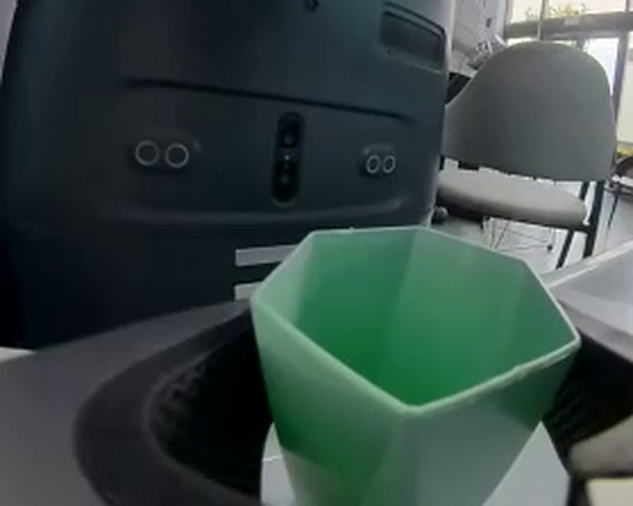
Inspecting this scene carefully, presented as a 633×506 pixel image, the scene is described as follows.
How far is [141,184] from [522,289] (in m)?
0.30

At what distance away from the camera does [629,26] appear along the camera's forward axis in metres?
2.77

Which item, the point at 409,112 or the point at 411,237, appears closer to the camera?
the point at 411,237

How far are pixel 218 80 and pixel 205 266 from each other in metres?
0.17

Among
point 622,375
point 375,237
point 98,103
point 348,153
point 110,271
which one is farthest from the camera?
point 348,153

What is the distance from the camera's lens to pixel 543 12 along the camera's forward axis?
3943mm

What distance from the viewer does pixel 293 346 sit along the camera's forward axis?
8.1 centimetres

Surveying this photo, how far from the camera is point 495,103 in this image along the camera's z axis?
1.869 feet

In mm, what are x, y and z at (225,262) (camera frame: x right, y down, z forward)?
(-88, 10, 353)

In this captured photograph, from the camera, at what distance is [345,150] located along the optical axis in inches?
14.11

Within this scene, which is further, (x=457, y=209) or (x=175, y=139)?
(x=457, y=209)

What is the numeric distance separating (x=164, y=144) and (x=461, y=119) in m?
0.61

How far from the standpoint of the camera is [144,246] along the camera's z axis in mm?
317

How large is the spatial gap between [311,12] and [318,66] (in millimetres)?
54

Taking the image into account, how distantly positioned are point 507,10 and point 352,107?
22.626ft

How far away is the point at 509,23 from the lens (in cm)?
462.0

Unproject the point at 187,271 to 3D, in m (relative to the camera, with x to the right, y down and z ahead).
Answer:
(-0.122, 0.020, 0.342)

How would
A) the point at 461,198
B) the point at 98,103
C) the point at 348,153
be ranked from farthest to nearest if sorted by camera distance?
the point at 461,198 > the point at 348,153 > the point at 98,103

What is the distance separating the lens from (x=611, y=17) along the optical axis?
2957 mm

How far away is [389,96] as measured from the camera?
1.161 feet

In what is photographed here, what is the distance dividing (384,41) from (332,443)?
36.6 centimetres

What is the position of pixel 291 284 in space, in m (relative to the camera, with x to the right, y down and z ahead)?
(-0.007, 0.009, 0.108)

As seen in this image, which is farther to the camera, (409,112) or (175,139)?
(409,112)
